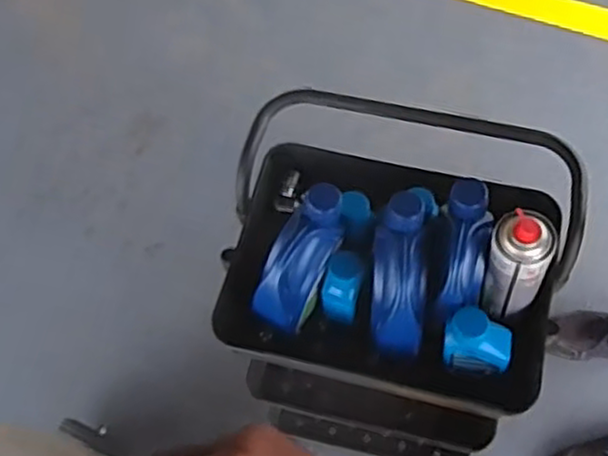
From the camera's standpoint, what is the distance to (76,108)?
1854 mm

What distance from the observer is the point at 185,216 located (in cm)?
172.8

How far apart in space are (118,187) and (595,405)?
1187 millimetres

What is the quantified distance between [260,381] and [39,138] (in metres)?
1.012

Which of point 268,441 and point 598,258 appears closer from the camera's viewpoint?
point 268,441

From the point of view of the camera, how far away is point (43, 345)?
1742 mm

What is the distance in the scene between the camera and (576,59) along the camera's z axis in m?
1.825

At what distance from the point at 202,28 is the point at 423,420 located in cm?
128.2

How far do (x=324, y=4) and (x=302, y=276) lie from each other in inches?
54.37

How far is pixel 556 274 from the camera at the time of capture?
791 mm

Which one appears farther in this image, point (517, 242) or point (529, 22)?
point (529, 22)

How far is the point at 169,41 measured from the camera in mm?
1987

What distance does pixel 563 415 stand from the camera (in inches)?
55.70

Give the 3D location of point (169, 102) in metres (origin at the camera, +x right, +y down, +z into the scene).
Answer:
(-0.358, -0.335, 1.880)

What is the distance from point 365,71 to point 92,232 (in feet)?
2.714

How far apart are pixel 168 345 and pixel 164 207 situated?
0.335 m

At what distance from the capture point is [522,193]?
88.3cm

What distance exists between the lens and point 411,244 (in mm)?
750

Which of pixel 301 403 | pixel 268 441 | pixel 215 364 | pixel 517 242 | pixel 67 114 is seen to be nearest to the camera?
pixel 268 441

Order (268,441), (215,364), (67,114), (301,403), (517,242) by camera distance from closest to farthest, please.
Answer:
1. (268,441)
2. (517,242)
3. (301,403)
4. (215,364)
5. (67,114)

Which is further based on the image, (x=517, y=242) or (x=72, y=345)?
(x=72, y=345)

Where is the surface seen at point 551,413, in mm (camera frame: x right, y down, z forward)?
(502, 377, 1418)

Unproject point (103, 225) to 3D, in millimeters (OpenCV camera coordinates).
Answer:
(-484, -5, 1704)
